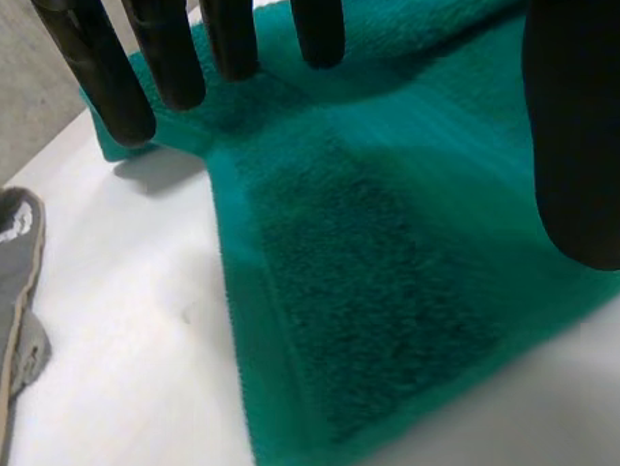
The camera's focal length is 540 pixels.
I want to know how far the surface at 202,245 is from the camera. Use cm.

approx. 24.2 cm

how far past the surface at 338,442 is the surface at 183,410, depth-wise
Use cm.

approx. 4.2 cm

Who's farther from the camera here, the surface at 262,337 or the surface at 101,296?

the surface at 101,296

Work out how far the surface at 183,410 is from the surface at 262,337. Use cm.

approx. 3.6 cm

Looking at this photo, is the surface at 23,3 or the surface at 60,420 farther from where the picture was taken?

the surface at 23,3

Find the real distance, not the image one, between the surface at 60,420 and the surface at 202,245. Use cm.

approx. 8.8 cm

